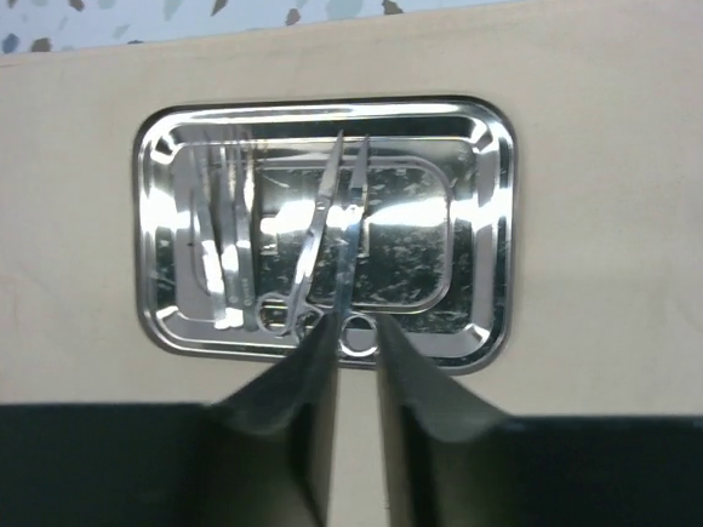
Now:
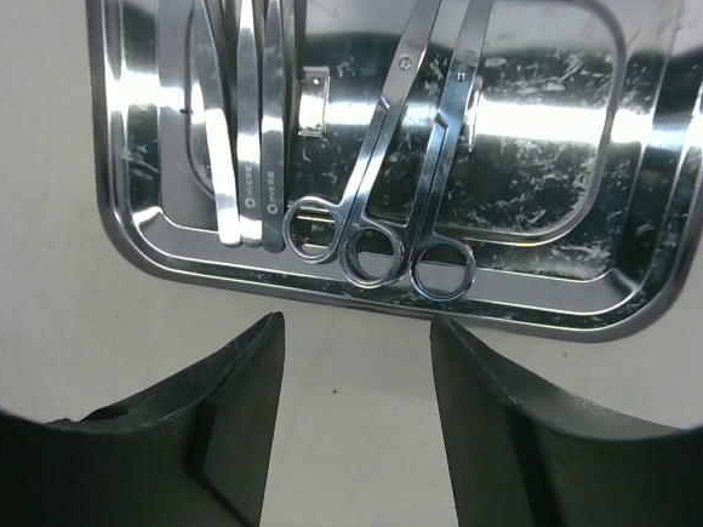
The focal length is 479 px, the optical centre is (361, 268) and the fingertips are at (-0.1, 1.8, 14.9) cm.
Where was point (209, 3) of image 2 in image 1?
[203, 182]
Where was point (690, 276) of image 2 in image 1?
[515, 324]
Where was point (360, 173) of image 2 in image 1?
[301, 275]
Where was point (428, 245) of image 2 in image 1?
[348, 319]
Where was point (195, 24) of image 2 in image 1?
[196, 195]
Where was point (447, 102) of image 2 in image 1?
[348, 228]
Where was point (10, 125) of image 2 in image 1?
[80, 261]
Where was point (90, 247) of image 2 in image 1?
[129, 338]
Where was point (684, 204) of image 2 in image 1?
[502, 278]
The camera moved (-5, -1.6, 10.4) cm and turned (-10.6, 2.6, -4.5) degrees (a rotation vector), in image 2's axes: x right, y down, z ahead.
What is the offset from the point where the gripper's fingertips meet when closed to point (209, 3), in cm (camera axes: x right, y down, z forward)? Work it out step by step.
Same point in image 1: (203, 182)
Lens distortion: small
With the camera's turn undone = (203, 182) rotated by (10.6, -2.6, 4.5) degrees = (180, 70)
Shift in y = 70 - 3 = 67 px
Pixels from centre = 70 - 268 = -198 px
Depth = (focal length × move down - pixels from centre × move ahead) / shift = (479 × (-1.6) - (-198) × 10.4) / 67 = (-766.4 - (-2059.2)) / 67 = 1292.8 / 67 = 19.3 cm
Right of the camera = (x - centre x) × depth / focal length = (209 - 361) × 19.3 / 479 = -6.1 cm
Down from the camera = (y - centre y) × depth / focal length = (3 - 268) × 19.3 / 479 = -10.7 cm
Offset = (right, down, depth) - fingertips = (-6.1, -10.7, 19.3) - (-0.1, 1.8, 14.9) = (-6.0, -12.5, 4.4) cm
Is that point where the fingertips would close? no
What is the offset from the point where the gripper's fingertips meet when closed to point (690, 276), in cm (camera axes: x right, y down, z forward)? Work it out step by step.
Same point in image 1: (515, 324)
Lens distortion: small
With the camera's turn undone = (515, 324) rotated by (10.6, -2.6, 4.5) degrees = (489, 246)
Shift in x = 489 - 690 = -201 px
Pixels from centre = 489 - 361 = 128 px
Depth = (focal length × move right - pixels from centre × move ahead) / shift = (479 × (-5) - 128 × 10.4) / (-201) = (-2395 - 1331.2) / (-201) = -3726.2 / (-201) = 18.5 cm
Right of the camera ≈ 12.9 cm
Down from the camera ≈ 0.3 cm
Offset = (right, down, depth) - fingertips = (12.9, 0.3, 18.5) - (-0.1, 1.8, 14.9) = (13.0, -1.5, 3.6) cm
Is that point where the fingertips would close? no
